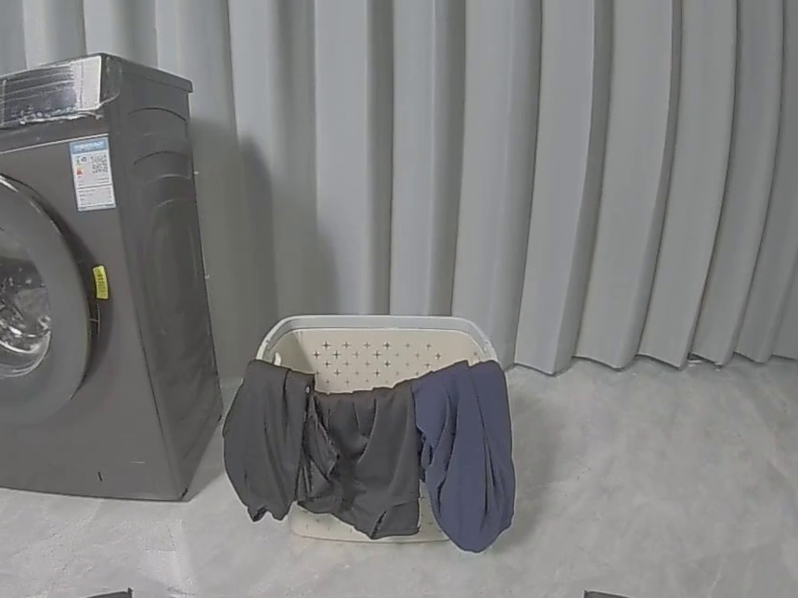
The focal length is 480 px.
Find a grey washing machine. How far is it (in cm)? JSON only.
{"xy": [32, 205], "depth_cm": 64.3}
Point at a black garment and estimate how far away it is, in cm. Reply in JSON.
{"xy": [341, 457], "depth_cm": 72.3}
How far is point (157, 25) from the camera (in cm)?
106.9
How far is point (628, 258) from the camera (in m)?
1.290
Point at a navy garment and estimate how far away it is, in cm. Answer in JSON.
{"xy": [459, 402], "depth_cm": 67.4}
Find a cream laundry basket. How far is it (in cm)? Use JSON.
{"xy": [354, 353], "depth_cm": 95.5}
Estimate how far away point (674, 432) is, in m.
1.122
